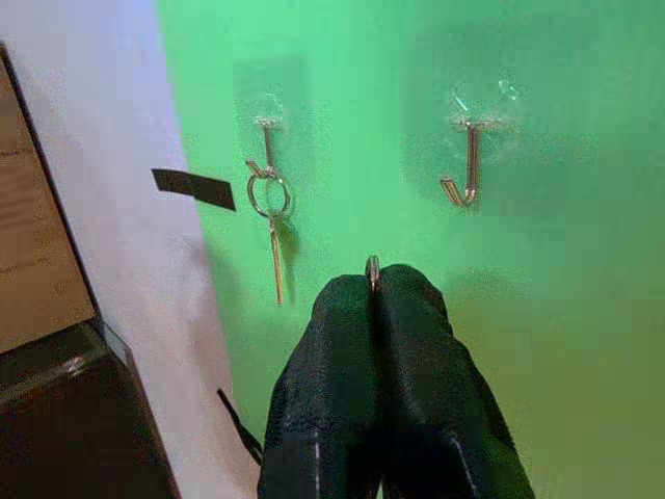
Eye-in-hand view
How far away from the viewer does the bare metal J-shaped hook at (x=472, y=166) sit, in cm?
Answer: 12.1 cm
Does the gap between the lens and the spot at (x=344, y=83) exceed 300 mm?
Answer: nope
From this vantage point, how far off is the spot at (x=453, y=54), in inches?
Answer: 4.5 in
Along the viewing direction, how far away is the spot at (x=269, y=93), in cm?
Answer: 17.7 cm
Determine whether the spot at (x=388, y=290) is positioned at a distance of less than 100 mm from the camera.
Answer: yep
